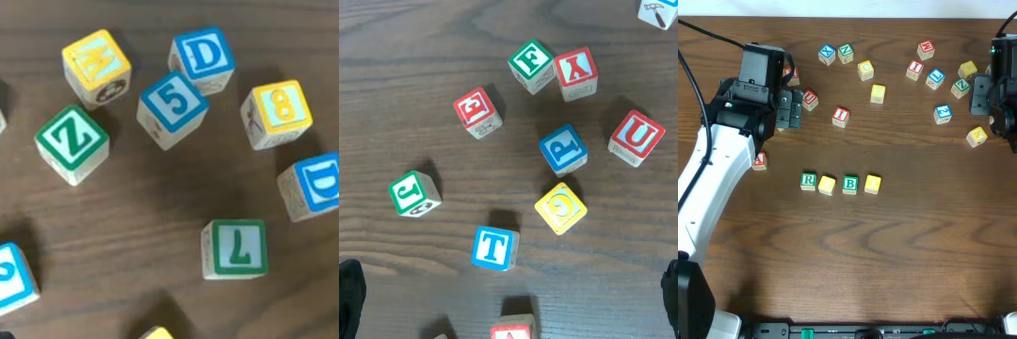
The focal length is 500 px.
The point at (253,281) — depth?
From where the picture was taken, the point at (253,281) is about 11.6 inches away.
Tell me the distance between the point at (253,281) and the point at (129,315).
The point at (129,315) lies at a distance from the point at (253,281) of about 3.0 inches.
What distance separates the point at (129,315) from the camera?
The point at (129,315) sits 11.0 inches from the camera.
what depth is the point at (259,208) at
Measured from the camera, the point at (259,208) is 12.2 inches away.
